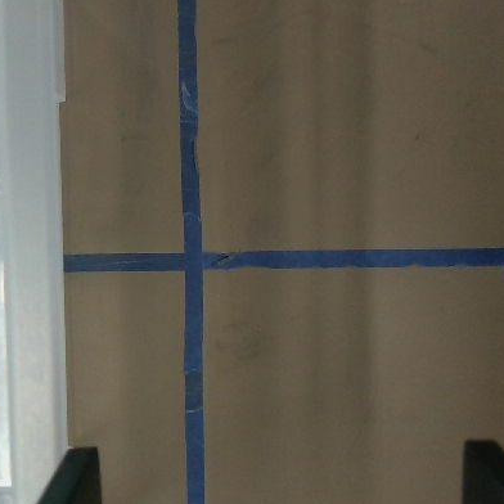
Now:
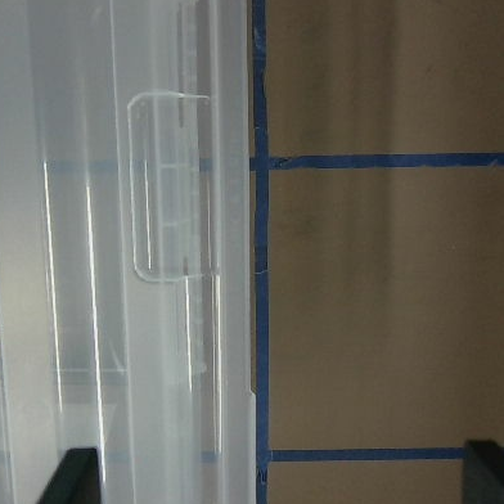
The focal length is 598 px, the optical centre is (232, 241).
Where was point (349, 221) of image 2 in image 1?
[314, 341]
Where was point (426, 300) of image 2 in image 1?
[423, 450]
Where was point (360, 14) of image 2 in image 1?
[323, 65]
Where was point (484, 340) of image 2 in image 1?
out of view
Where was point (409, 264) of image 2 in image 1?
[399, 400]
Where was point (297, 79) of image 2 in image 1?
[240, 149]
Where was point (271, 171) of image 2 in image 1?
[207, 272]
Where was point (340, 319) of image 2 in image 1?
[304, 476]
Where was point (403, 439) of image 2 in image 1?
out of view
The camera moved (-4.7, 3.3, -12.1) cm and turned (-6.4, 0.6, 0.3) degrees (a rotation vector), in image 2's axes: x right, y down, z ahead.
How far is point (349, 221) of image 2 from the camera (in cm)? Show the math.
In image 1: (314, 341)
Lens distortion: small
With the camera's turn undone = (314, 341) rotated by (6.4, -0.6, -0.3) degrees = (307, 273)
Shift in y = 273 - 221 = 52 px
Pixels from centre = 273 - 241 = 32 px
Depth = (focal length * move down - pixels from centre * move ahead) / shift = (598 * 3.3 - 32 * (-12.1)) / 52 = (1973.4 - (-387.2)) / 52 = 2360.6 / 52 = 45.4 cm
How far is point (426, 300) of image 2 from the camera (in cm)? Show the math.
In image 1: (423, 450)
Lens distortion: small
With the camera's turn undone = (423, 450) rotated by (6.4, -0.6, -0.3) degrees = (411, 376)
Shift in y = 376 - 300 = 76 px
Pixels from centre = 376 - 241 = 135 px
Depth = (focal length * move down - pixels from centre * move ahead) / shift = (598 * 3.3 - 135 * (-12.1)) / 76 = (1973.4 - (-1633.5)) / 76 = 3606.9 / 76 = 47.5 cm
